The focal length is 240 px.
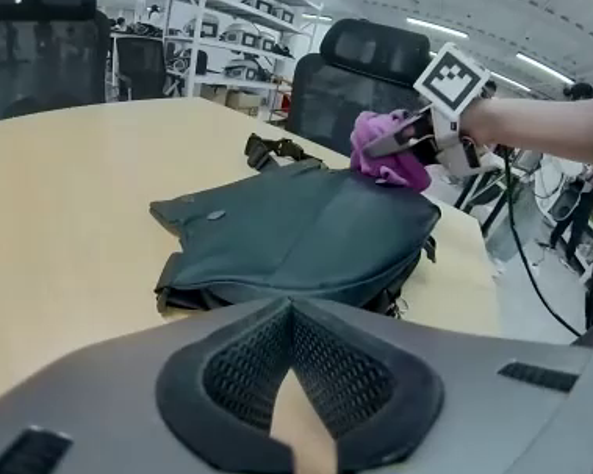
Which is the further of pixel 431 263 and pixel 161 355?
pixel 431 263

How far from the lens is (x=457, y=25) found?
9.560 ft

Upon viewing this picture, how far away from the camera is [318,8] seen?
2.21m

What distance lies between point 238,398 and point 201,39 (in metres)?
2.37

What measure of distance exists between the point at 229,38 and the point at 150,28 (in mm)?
1351

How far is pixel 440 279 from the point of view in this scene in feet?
1.00

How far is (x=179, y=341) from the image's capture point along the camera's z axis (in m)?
0.07

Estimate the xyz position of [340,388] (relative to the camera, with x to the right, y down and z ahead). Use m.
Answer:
(0.016, 0.058, 0.085)

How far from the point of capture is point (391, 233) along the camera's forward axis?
0.670 ft

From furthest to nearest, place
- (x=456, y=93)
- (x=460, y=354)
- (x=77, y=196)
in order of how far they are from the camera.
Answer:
(x=77, y=196)
(x=456, y=93)
(x=460, y=354)

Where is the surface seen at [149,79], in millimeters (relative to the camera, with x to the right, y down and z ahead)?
(-1386, -1414, 1642)

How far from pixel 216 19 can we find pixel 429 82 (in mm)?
2580

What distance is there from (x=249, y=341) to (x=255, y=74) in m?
3.21

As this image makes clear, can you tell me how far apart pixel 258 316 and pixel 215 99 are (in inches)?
104.64

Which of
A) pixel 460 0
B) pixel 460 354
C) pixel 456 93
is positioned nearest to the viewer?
pixel 460 354

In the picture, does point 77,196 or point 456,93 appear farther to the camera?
point 77,196

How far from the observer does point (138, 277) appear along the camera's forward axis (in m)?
0.20

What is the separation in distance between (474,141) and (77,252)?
1.560 feet

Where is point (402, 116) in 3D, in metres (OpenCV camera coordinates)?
(0.166, -0.178, 0.312)

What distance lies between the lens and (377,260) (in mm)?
176

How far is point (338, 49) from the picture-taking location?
58.8 centimetres

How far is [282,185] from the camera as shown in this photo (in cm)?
28.4
